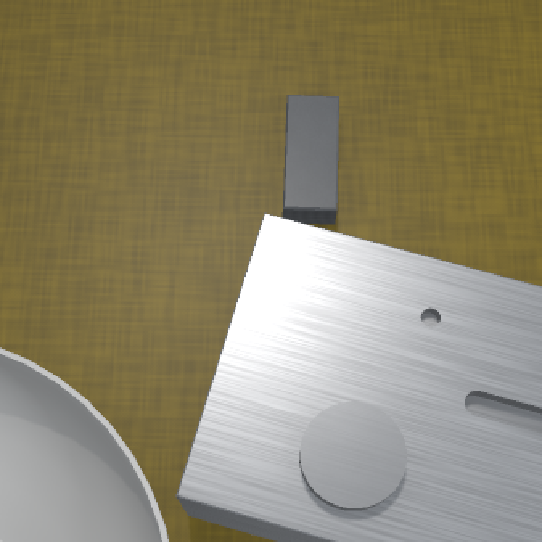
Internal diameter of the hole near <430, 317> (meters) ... 0.007m
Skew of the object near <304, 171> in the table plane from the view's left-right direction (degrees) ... 88 deg
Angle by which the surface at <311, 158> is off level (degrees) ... 0 deg
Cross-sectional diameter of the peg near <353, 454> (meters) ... 0.036m
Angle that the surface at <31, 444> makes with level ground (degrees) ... 40 deg
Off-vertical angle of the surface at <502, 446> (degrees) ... 90 deg
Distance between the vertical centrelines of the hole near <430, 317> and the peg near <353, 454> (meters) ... 0.058m
